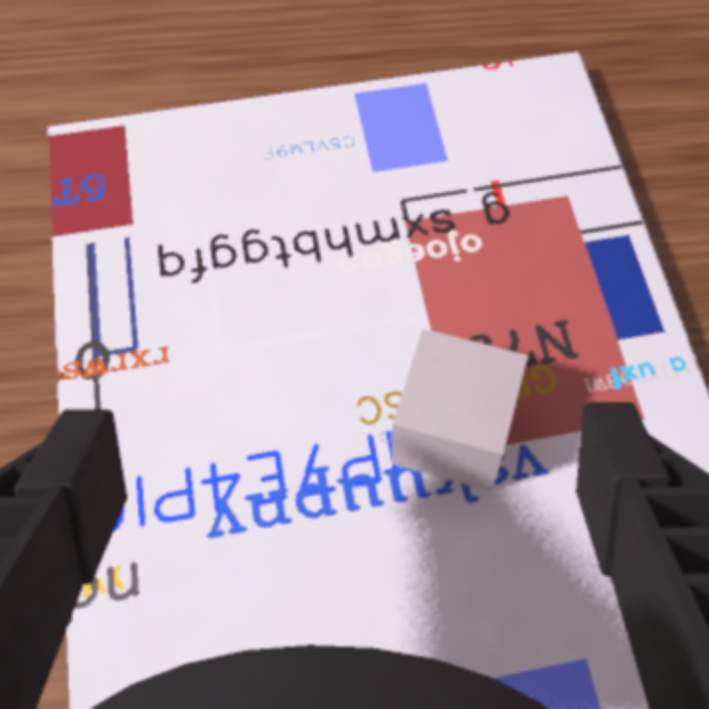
distance from camera to the book? [mm] Reply in plain English. -> Its depth is about 239 mm.
left or right of the gripper, the book? Reply in plain English. -> Easy: left.
Robot self-check: advance 100 mm in gripper direction; still short of the block? Return a boolean. -> False
Which direction and how far sideways to align the fingertips with the point at (36, 14)? [mm] Reply in plain English. -> About 109 mm left.
How should I move — left/right, up/down — so the gripper aims at the point at (394, 22)? [mm] Reply in plain English. -> Move 9 mm right and 42 mm up.
The block, left of the hand or right of it? Reply in plain English. -> Right, no doubt.
